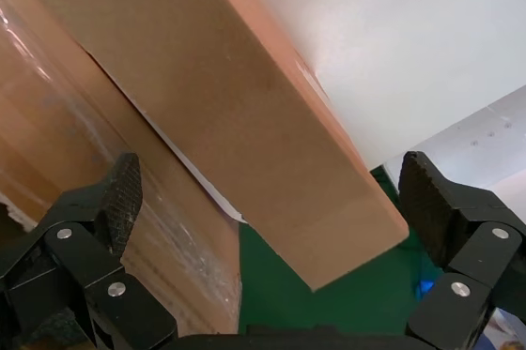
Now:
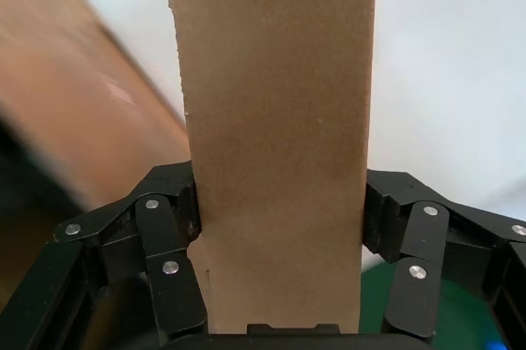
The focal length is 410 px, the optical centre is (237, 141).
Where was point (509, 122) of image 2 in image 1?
[444, 51]
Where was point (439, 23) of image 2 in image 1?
out of view
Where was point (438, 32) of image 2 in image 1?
out of view
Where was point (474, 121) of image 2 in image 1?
[408, 49]
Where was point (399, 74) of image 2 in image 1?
out of view
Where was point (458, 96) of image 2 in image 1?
[392, 19]
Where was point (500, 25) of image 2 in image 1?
out of view
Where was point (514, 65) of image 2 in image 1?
out of view
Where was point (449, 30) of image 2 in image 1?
out of view
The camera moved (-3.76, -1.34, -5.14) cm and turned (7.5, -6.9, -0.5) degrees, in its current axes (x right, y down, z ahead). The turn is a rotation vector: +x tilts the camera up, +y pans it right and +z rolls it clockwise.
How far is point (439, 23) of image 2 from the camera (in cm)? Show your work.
In image 1: out of view, so can't triangulate
Depth ≈ 35.8 cm
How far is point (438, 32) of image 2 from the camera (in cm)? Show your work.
In image 1: out of view, so can't triangulate
Depth ≈ 36.0 cm
